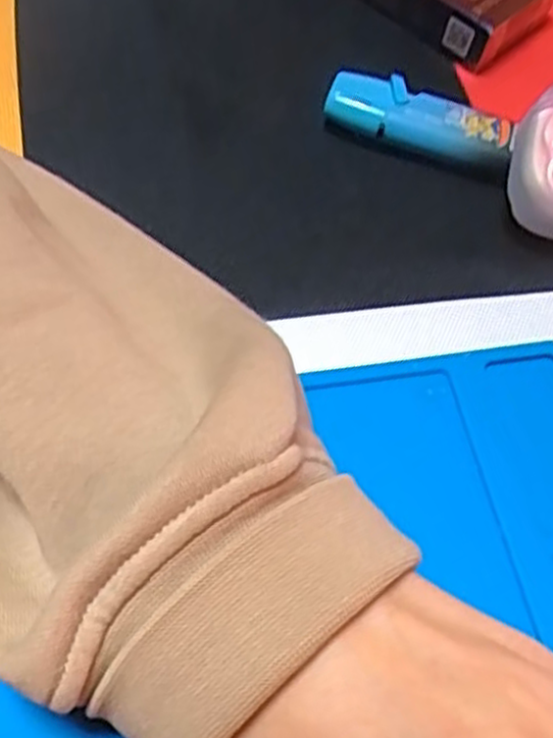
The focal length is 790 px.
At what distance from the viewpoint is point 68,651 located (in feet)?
0.503

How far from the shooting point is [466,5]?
323mm

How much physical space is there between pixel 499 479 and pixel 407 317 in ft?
0.208

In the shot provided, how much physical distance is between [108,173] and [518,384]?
160 millimetres

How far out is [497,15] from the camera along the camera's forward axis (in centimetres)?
32.4

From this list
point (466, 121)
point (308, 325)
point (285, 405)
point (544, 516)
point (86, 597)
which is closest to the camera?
point (86, 597)

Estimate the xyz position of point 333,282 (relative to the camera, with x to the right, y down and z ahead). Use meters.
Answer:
(0.019, -0.029, 0.275)

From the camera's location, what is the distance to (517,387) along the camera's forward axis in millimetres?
255

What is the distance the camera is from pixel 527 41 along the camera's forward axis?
0.348m

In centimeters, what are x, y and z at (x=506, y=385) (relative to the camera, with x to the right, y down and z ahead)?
(7.3, 0.6, 25.5)

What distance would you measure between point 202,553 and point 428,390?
0.379 feet

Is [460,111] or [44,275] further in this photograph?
[460,111]

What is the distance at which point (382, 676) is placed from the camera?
5.97 inches

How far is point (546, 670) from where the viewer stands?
16.1 centimetres

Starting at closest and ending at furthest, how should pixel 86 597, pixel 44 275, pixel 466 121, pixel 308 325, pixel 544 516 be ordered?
pixel 86 597 < pixel 44 275 < pixel 544 516 < pixel 308 325 < pixel 466 121

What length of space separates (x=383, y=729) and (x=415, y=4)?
28.5cm

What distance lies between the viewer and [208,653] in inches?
5.98

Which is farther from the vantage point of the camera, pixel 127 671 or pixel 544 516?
pixel 544 516

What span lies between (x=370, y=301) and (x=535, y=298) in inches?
2.30

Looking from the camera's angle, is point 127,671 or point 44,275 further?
point 44,275

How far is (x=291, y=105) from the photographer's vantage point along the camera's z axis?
0.320 m

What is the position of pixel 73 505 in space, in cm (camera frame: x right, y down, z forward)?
(-4.5, 3.0, 17.0)

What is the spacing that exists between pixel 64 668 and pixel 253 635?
4.0cm
